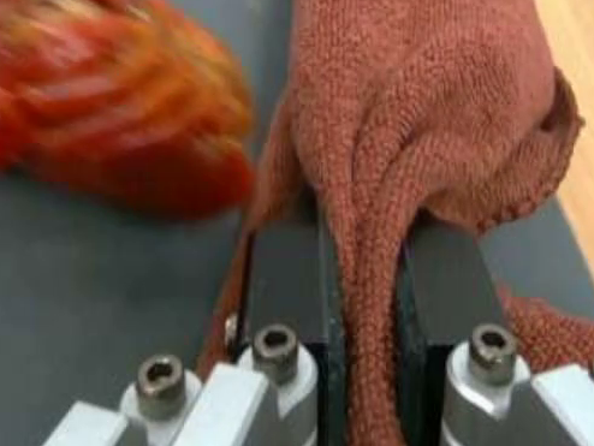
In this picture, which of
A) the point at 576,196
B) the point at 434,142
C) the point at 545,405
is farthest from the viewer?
the point at 576,196

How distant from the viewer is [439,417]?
0.10 metres

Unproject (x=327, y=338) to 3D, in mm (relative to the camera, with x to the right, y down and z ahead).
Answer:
(5, 14, 92)

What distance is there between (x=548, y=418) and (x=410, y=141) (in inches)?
2.24

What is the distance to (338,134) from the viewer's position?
117 mm

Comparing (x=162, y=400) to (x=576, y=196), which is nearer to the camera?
(x=162, y=400)

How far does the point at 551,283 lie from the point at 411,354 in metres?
0.15

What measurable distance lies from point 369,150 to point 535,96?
0.05 meters

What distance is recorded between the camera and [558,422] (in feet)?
0.24

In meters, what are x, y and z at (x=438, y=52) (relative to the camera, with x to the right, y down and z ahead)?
(0.031, -0.028, 0.126)

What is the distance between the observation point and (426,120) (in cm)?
12.2

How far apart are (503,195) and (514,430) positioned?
0.229ft

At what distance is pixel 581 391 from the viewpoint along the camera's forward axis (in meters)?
0.07

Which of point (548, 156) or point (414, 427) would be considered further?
point (548, 156)

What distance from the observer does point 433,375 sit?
92 millimetres

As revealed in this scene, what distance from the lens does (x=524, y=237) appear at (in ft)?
0.73

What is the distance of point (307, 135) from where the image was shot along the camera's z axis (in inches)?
4.75
